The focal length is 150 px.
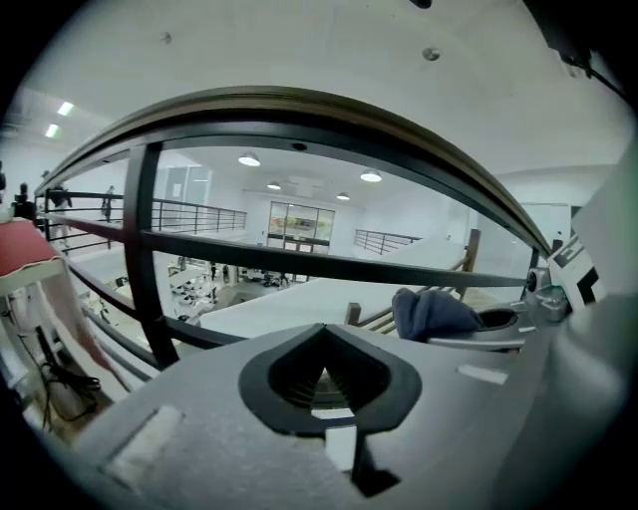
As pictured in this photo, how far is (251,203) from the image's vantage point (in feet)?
23.349

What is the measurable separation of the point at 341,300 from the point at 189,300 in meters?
4.547

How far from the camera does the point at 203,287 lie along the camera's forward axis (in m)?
4.575

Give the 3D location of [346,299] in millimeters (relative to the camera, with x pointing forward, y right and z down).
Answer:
(1871, 304, 606)

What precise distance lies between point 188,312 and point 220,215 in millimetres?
3573

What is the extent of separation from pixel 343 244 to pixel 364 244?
1562 millimetres

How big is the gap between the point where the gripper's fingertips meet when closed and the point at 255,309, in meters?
2.024

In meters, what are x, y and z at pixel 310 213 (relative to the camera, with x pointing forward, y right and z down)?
(7.788, -0.638, -2.031)

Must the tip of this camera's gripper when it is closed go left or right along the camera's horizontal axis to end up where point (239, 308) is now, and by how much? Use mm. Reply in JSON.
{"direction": "left", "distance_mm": 1100}

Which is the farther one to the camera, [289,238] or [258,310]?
[289,238]

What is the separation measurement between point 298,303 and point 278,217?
6.624 metres

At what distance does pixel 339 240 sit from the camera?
8086 mm

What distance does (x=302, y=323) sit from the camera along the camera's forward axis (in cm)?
187.0

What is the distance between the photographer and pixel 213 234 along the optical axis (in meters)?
4.390

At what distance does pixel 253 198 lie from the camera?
7085 millimetres

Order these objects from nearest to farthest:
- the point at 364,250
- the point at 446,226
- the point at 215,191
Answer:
1. the point at 446,226
2. the point at 215,191
3. the point at 364,250

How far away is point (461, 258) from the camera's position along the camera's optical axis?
6.432ft

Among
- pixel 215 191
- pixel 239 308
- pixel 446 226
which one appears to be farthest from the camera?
pixel 215 191

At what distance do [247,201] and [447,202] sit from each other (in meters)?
8.056

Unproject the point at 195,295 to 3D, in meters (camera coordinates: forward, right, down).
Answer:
(3.771, -3.913, 1.339)

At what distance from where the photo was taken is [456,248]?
1932mm

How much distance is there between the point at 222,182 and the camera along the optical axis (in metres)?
4.646

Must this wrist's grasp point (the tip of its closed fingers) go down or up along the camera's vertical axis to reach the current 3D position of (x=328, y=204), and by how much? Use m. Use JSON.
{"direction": "up", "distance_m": 2.578}

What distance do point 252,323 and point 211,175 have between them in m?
4.837

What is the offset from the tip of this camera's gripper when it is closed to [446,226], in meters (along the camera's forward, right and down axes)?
(2.749, 2.799, -0.636)

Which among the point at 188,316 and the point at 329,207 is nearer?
the point at 188,316
